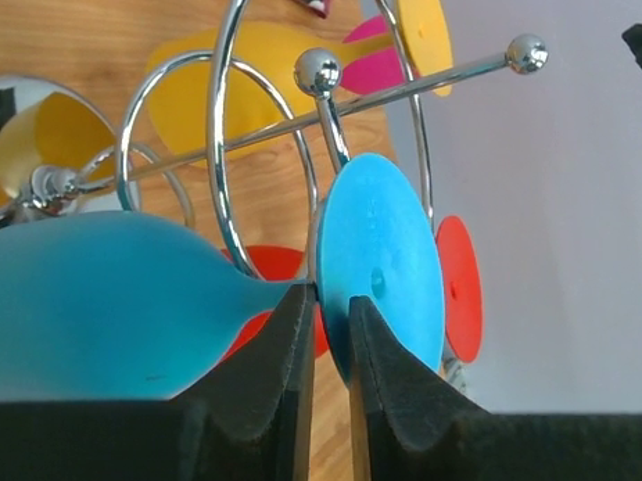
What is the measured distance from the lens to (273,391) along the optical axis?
81mm

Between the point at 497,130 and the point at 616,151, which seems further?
the point at 497,130

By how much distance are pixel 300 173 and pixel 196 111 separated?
0.262 m

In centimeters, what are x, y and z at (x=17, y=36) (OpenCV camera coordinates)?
(-19.3, -12.9, 37.6)

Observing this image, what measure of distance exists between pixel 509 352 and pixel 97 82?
716 mm

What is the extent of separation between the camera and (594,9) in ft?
2.450

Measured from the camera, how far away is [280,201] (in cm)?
59.9

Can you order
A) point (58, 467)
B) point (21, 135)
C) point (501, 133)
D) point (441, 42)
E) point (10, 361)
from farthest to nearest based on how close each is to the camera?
point (501, 133), point (21, 135), point (441, 42), point (10, 361), point (58, 467)

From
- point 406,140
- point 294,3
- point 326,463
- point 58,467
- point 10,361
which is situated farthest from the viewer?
point 406,140

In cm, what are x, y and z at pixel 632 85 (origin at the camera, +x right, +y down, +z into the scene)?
(39.8, -19.8, 74.6)

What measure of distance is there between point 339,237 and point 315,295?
0.070ft

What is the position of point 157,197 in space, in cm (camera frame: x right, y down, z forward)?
(-12.5, -3.3, 45.9)

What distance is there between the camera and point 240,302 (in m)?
0.179

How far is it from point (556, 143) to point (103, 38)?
1.997 ft

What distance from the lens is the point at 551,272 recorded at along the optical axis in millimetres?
852

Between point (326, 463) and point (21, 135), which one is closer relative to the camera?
point (21, 135)

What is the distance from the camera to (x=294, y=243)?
60.8cm

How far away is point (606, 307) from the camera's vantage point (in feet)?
2.709

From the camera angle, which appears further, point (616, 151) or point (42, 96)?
point (616, 151)

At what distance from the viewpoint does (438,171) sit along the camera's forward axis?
89.6 cm

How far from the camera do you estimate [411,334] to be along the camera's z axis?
0.175 m

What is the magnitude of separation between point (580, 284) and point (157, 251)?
0.762 meters

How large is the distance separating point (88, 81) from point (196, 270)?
28.5 centimetres
